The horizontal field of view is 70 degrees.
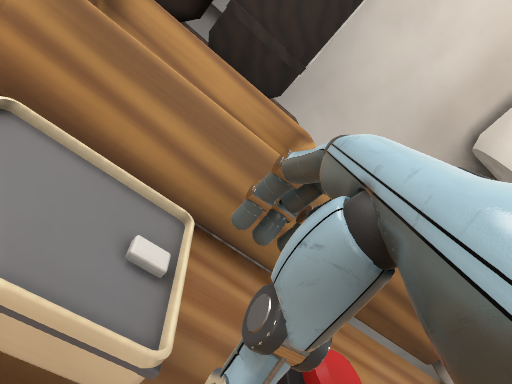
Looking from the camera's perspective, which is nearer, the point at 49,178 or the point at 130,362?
the point at 130,362

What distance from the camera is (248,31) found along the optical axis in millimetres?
669

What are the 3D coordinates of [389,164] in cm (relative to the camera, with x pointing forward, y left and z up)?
(10.5, -3.9, 0.8)

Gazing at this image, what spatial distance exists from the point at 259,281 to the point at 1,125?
0.32 m

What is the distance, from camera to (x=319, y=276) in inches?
4.17

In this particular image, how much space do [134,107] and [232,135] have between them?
10.2cm

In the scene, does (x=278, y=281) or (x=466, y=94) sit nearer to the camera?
(x=278, y=281)

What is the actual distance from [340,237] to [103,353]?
125mm

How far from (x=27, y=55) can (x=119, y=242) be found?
23.8 centimetres

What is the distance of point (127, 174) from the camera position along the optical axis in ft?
0.85

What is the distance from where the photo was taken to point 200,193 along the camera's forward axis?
0.41 meters

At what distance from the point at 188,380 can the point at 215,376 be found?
0.17 m

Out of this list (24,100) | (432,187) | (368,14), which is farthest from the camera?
(368,14)

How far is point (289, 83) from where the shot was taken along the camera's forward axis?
759mm

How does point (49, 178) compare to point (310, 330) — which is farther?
point (49, 178)

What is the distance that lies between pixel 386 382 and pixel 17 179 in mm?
495

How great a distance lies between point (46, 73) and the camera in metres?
0.35

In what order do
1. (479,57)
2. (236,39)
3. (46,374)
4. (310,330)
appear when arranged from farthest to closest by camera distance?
(479,57), (236,39), (46,374), (310,330)

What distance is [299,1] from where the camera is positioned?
25.25 inches

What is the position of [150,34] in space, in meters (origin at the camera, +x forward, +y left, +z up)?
(0.602, 0.175, 0.261)

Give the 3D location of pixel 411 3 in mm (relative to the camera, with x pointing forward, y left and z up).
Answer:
(1105, -472, 572)

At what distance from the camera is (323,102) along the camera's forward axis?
1.23 meters

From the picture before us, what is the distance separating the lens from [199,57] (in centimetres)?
62.3
